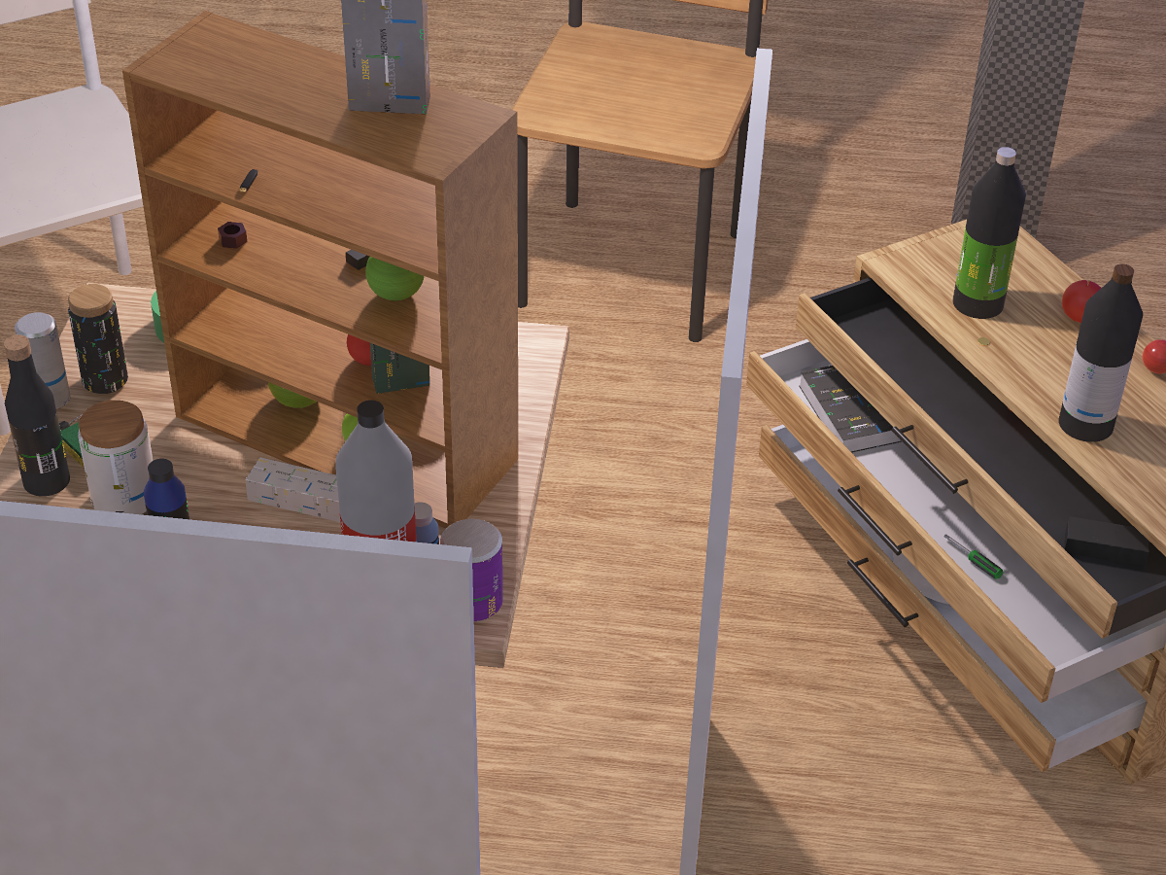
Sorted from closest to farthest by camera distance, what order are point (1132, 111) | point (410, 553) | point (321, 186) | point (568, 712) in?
point (410, 553), point (321, 186), point (568, 712), point (1132, 111)

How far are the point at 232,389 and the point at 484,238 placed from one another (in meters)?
0.565

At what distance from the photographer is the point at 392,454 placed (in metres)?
2.285

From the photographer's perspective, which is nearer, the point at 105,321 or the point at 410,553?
the point at 410,553

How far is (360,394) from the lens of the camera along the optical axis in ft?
8.334

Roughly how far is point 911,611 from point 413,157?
60.01 inches

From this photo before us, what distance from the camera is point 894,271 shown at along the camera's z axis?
3551 millimetres

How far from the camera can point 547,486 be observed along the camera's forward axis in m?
3.846

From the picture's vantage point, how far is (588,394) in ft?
13.286

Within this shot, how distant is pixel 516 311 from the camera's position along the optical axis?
249.7cm

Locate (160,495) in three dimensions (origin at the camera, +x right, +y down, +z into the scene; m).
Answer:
(-0.514, 0.070, 2.455)

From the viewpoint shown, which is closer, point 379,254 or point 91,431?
point 379,254

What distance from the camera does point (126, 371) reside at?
2.757 metres

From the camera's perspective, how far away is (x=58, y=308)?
4223 mm

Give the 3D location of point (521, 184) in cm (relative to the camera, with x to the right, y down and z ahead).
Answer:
(-12.4, -50.8, 404.3)

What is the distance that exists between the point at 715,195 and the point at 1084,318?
5.189 ft

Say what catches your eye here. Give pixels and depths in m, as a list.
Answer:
- jar (97, 338): 2.678 m

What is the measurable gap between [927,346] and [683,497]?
574 millimetres
